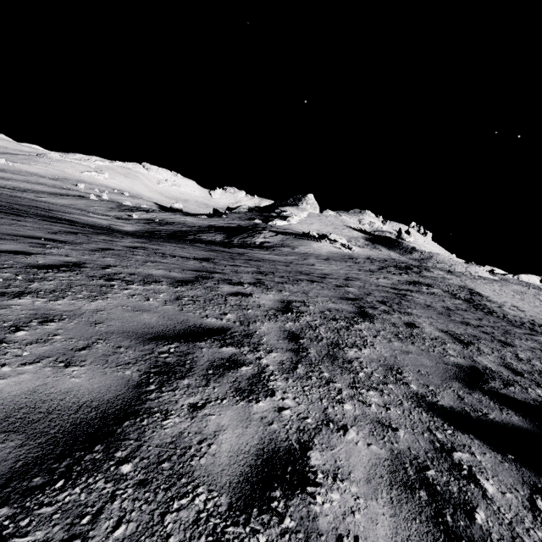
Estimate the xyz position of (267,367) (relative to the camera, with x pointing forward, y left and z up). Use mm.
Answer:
(2910, 41, -1032)

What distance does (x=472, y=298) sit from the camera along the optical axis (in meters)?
18.5

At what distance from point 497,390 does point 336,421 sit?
2936 mm

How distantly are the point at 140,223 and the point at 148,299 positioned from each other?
1411 inches

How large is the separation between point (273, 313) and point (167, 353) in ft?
7.86

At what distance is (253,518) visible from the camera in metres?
1.36

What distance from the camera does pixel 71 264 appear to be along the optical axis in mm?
4910

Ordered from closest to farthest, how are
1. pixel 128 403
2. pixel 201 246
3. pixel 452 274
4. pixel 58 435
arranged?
pixel 58 435 < pixel 128 403 < pixel 201 246 < pixel 452 274

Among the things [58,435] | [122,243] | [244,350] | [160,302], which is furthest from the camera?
[122,243]

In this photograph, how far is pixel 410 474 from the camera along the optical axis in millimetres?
1887

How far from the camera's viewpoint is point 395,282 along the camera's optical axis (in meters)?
18.2

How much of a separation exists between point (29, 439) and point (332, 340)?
11.7 feet

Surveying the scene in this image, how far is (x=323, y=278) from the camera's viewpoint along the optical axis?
12266 millimetres

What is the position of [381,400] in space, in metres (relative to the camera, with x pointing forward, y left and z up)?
(2.78, -1.13, -1.33)

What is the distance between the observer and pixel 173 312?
378 centimetres

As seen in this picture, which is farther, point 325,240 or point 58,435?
point 325,240

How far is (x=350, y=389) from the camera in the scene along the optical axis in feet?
9.37

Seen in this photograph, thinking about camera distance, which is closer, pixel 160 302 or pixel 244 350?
pixel 244 350

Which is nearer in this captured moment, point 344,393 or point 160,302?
point 344,393

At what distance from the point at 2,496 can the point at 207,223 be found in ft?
161

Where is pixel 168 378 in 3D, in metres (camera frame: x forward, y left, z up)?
(2.31, 0.88, -0.91)

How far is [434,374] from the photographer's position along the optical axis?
3.77 meters

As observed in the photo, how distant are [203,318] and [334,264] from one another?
19.1 m
